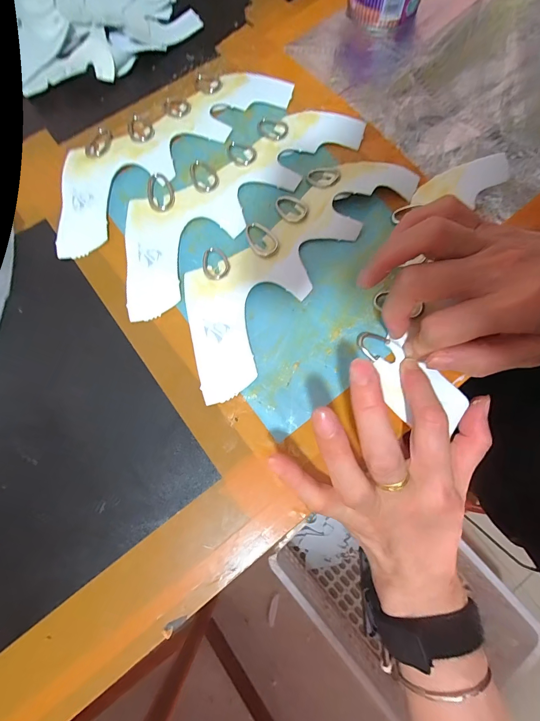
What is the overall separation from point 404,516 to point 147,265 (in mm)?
241

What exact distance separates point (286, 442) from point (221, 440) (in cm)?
4.3

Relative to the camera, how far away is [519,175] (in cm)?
26.5

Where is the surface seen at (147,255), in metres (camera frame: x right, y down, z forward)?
(-0.093, -0.080, 0.252)

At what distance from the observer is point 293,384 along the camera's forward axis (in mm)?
231

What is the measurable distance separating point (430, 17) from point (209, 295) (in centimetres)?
32.9

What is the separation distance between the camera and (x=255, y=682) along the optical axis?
2.601ft

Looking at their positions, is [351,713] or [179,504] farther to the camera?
[351,713]

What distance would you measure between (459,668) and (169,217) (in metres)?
0.354

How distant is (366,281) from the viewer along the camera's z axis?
0.204 m

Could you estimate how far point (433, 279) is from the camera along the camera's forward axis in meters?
0.185

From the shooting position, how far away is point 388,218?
26.0cm

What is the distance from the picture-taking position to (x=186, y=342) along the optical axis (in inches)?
9.49

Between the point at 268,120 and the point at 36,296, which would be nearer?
the point at 36,296

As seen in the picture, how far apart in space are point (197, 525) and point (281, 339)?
0.132m

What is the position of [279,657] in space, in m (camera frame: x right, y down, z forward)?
(0.024, 0.737, 0.831)

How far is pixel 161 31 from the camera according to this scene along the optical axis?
30.8cm

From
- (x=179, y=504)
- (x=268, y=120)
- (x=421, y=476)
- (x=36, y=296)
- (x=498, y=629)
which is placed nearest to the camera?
(x=421, y=476)

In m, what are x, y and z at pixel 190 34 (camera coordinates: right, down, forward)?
(-0.074, -0.301, 0.308)

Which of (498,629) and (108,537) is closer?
(108,537)

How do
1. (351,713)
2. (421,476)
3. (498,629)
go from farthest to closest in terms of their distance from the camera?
(351,713) > (498,629) > (421,476)

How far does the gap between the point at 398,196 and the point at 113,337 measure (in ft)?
0.794

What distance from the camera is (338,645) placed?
62.9 centimetres
